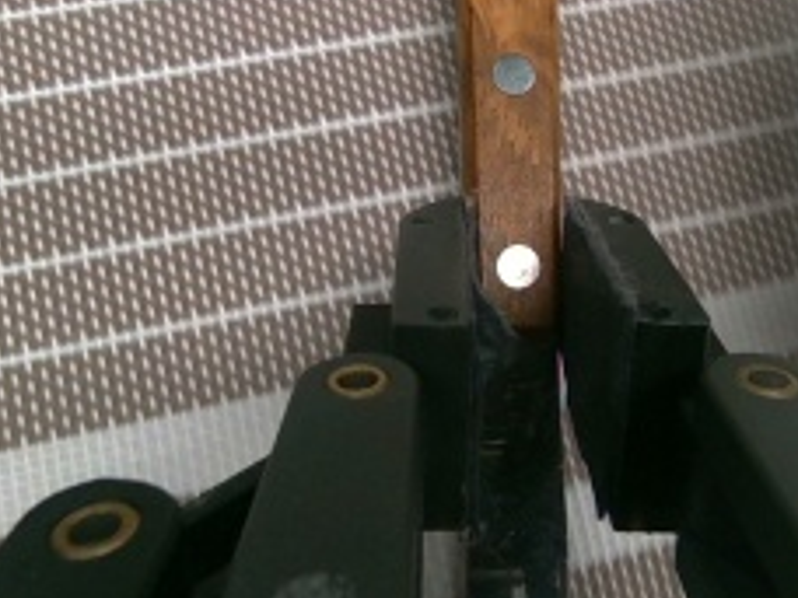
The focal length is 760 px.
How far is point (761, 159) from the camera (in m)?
0.126
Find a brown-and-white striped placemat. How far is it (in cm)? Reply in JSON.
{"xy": [120, 22], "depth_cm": 12.0}
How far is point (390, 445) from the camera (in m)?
0.063
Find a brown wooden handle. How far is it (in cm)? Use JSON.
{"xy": [495, 176], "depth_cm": 10.1}
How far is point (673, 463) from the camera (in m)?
0.078
